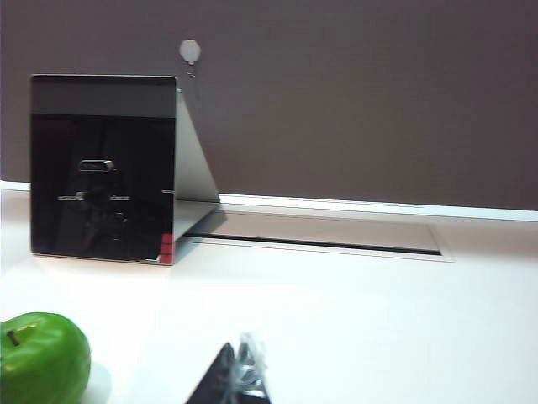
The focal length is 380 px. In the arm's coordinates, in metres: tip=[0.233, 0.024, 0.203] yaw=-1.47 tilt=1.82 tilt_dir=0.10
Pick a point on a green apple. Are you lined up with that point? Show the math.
Green apple: at (41, 358)
Going straight down, the gripper lands: below the image
Gap right in the image ~ -0.143 m
Gap up in the image ~ 0.124 m
Image right, in the arm's axes = (cos(yaw), sin(yaw)) = (cos(-1.47), sin(-1.47)) = (0.101, -0.995)
Image up, in the arm's axes = (-sin(yaw), cos(yaw)) = (0.995, 0.101)
Move = gap right * image right + gap up * image up = -0.143 * (0.101, -0.995) + 0.124 * (0.995, 0.101) = (0.109, 0.155) m
Target = tip + move = (0.233, 0.024) + (0.109, 0.155) = (0.342, 0.179) m
Distance to move = sqrt(0.109**2 + 0.155**2) = 0.189 m
Lined up (within 0.02 m)? 0.189 >= 0.02, so no
